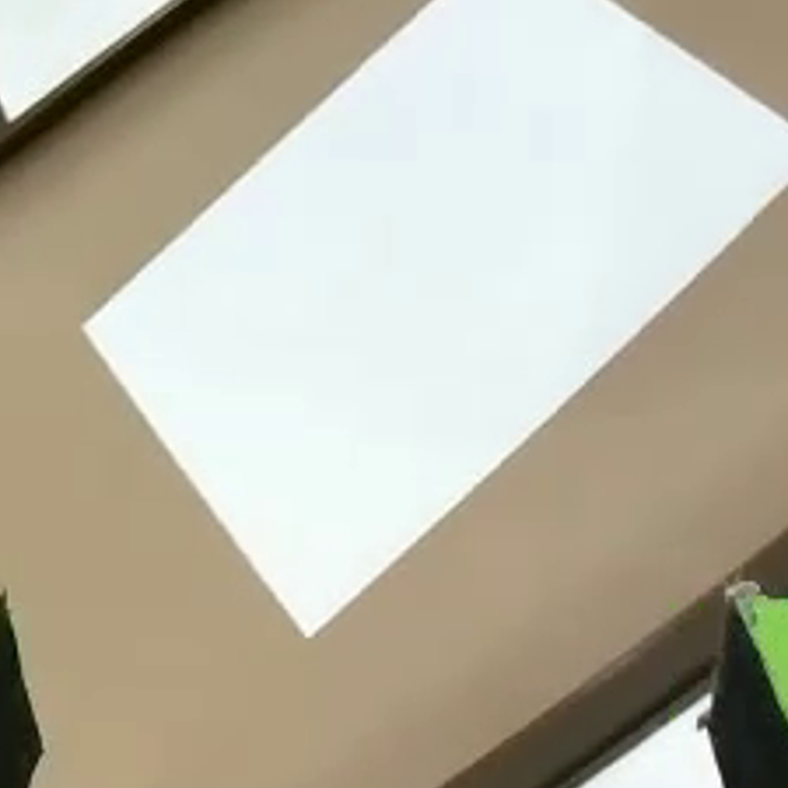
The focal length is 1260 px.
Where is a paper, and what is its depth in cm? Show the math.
Position in the image: (436, 260)
Endpoints: (196, 485), (668, 41)
Size in the image = √((668 - 196)² + (485 - 41)²) = 648 px
True size ≈ 29.5 cm
Depth = focal length · true size / size in the image = 1260 · 29.5 / 648 = 57.4 cm
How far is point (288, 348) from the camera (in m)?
0.568
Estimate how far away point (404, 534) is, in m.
0.504
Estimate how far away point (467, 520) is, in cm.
49.7
